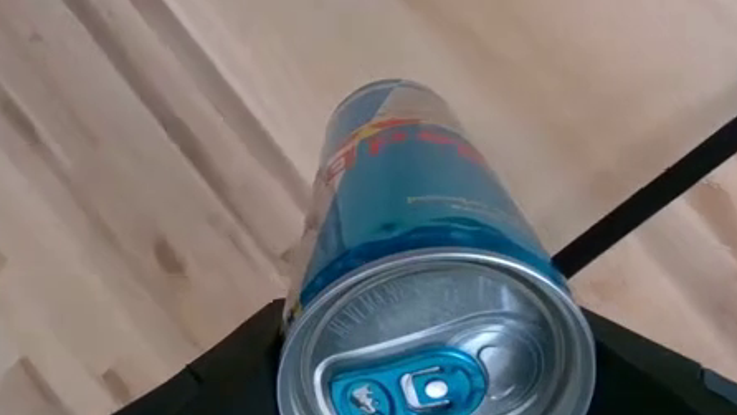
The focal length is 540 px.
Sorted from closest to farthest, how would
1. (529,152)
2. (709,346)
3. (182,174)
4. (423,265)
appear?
(423,265), (529,152), (709,346), (182,174)

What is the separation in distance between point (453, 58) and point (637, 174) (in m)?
0.098

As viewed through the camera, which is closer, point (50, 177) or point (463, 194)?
point (463, 194)

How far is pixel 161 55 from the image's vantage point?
17.25 inches

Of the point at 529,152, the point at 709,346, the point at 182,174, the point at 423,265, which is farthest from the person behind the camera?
the point at 182,174

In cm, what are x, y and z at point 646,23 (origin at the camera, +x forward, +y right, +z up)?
(23.4, 12.3, 8.1)

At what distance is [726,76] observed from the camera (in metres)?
0.228

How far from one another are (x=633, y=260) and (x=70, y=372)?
0.460m

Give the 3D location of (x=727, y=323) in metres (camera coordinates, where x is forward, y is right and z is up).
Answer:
(0.361, 0.252, -0.081)

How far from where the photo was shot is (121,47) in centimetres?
44.4

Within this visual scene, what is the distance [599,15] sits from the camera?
0.781 ft

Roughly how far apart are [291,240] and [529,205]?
222 millimetres

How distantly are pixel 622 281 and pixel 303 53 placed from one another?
0.271 m

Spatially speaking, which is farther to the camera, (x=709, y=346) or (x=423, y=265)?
(x=709, y=346)

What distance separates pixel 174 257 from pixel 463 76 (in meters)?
0.293

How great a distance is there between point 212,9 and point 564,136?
0.182 meters

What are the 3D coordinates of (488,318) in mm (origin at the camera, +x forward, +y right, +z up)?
(79, 18, -17)

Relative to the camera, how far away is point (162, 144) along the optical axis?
43.8cm

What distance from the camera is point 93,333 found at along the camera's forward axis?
45.0 cm

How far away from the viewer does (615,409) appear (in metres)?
0.077

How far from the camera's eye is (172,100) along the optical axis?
437 millimetres

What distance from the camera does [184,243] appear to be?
17.14 inches

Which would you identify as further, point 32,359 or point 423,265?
point 32,359
